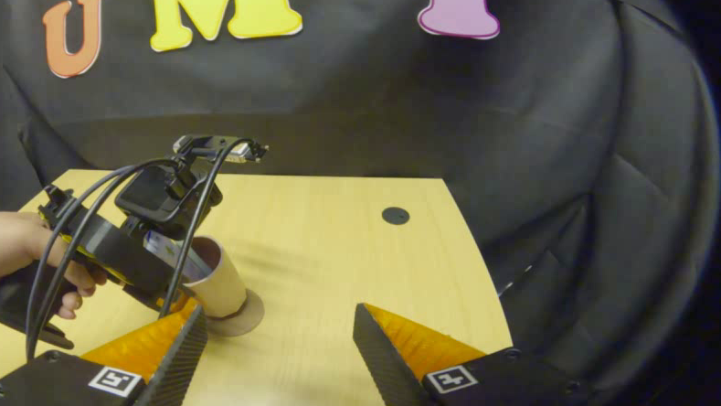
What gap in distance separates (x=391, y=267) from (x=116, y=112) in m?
0.767

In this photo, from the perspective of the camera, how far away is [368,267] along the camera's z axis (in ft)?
1.451

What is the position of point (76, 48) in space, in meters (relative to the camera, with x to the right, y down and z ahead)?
(-0.738, -0.482, 0.393)

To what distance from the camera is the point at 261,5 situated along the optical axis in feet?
1.353

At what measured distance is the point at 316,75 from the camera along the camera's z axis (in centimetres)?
50.5

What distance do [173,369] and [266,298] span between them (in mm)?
303

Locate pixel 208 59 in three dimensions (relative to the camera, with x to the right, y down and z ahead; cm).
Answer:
(-30.0, -34.2, 48.0)

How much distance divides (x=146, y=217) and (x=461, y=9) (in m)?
0.602

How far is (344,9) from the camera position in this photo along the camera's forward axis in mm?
420

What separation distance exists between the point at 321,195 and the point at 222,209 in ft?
0.674

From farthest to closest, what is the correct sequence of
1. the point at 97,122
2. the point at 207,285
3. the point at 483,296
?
1. the point at 97,122
2. the point at 483,296
3. the point at 207,285

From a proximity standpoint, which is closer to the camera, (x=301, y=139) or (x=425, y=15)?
(x=425, y=15)

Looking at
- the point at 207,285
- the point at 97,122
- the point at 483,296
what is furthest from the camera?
the point at 97,122

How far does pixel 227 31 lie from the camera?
1.459ft

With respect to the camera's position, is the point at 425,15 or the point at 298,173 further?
the point at 298,173

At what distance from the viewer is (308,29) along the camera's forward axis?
44.6cm

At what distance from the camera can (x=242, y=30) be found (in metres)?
0.444

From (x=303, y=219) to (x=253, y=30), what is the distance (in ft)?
1.414

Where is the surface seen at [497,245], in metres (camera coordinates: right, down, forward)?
(0.393, 0.137, 0.754)

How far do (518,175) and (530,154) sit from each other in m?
0.064

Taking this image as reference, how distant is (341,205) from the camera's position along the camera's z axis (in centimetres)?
57.7

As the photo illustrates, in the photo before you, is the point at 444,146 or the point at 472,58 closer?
the point at 472,58

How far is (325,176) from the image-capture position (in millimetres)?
661
